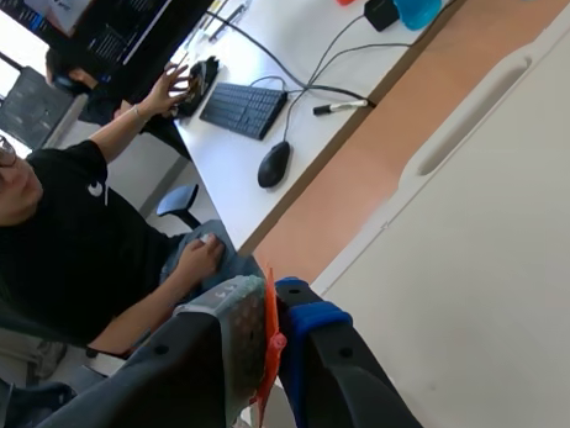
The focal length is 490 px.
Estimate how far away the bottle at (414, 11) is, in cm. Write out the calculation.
True size: about 6.4 cm
Edge pixels: (399, 11), (438, 11)
Apparent size = 438 - 399 = 39 px
Distance from the camera = focal length * true size / apparent size = 490 * 6.4 / 39 = 80.4 cm
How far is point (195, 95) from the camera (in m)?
1.377
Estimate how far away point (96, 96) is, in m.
2.325
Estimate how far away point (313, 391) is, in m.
0.098
